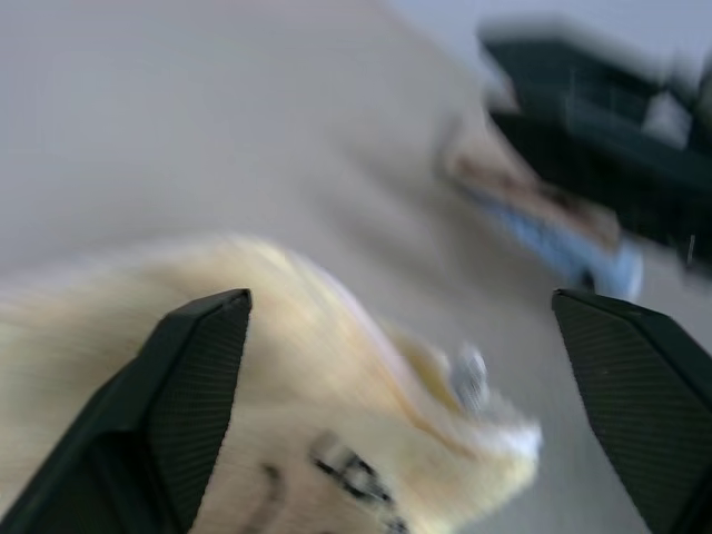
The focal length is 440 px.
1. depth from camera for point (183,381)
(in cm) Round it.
7 cm
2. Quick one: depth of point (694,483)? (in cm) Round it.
6 cm
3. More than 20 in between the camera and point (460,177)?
No
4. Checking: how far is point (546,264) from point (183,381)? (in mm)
356 mm
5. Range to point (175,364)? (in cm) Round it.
7 cm
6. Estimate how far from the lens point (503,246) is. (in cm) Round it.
36 cm
